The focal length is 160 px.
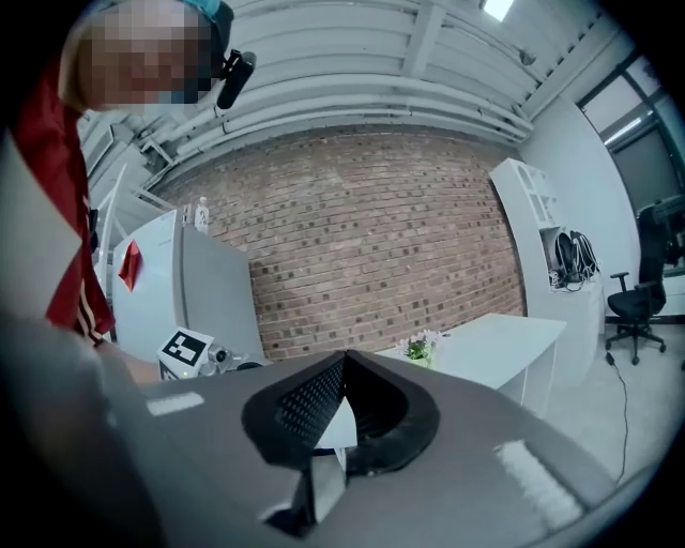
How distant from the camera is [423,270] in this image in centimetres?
99.5

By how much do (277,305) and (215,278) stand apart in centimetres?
43.1

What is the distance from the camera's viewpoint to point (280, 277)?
94.5cm

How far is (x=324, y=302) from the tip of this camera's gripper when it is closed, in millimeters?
855

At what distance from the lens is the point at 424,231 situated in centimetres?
102.5

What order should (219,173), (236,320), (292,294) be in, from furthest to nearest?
(219,173) → (292,294) → (236,320)

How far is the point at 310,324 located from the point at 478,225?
1455 mm

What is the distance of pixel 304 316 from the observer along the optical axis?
0.926 m

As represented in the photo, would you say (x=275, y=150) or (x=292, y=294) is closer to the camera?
(x=292, y=294)

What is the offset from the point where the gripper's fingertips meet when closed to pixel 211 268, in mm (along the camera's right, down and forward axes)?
(-525, -67, 423)

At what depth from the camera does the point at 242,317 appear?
69.8 cm

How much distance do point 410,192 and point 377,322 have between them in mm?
932

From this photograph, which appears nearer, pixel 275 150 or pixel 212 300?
pixel 212 300

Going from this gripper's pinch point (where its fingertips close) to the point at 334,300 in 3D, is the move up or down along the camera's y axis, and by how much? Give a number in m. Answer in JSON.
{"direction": "down", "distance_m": 0.116}

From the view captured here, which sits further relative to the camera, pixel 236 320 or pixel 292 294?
pixel 292 294

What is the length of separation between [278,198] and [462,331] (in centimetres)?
149.1

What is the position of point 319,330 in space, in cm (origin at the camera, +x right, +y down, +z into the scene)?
(-15.9, 34.8, 92.1)

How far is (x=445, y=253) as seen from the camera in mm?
1016

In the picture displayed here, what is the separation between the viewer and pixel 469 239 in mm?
1040

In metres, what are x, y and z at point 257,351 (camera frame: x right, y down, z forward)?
(-0.481, 0.433, 0.759)

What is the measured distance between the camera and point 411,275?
3.239ft

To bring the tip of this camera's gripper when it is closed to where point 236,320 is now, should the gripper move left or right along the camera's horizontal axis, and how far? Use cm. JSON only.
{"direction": "left", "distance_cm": 49.4}

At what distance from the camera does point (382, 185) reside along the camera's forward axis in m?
1.049

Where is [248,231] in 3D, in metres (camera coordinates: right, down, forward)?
(-0.651, -0.267, 0.970)

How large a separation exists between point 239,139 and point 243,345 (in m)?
1.632

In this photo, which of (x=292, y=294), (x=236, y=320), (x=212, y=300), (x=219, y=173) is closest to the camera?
(x=212, y=300)

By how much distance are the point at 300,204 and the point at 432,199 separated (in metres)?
0.952
